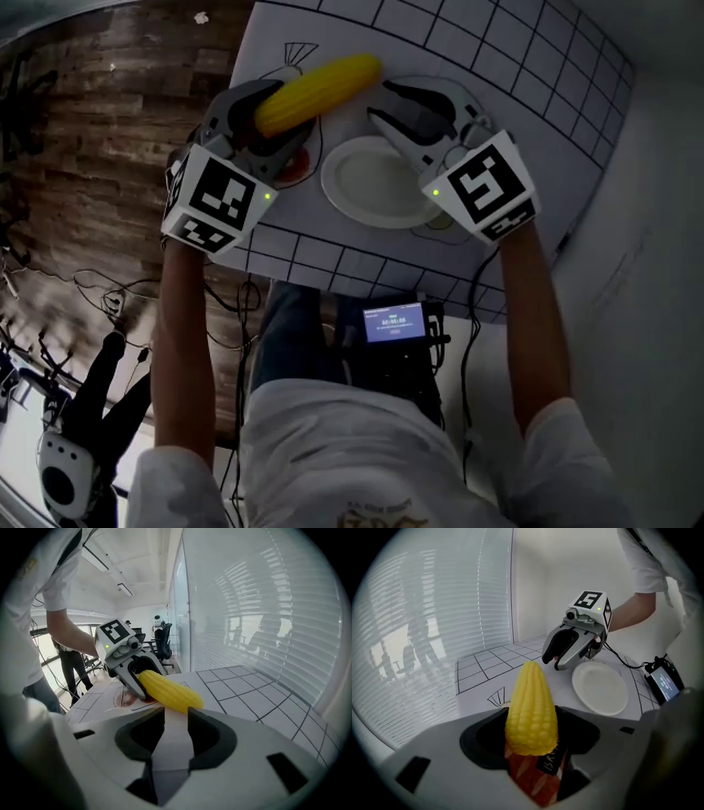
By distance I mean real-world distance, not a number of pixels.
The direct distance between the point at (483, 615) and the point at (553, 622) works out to 44.8 centimeters.
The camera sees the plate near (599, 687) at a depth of 13.8 centimeters.
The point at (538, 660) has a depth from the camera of 24.9 centimeters.
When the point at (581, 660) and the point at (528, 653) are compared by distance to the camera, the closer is the point at (581, 660).
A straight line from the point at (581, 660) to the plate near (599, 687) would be 13.3 centimeters long.
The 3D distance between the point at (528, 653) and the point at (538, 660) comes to 6.9 centimeters.
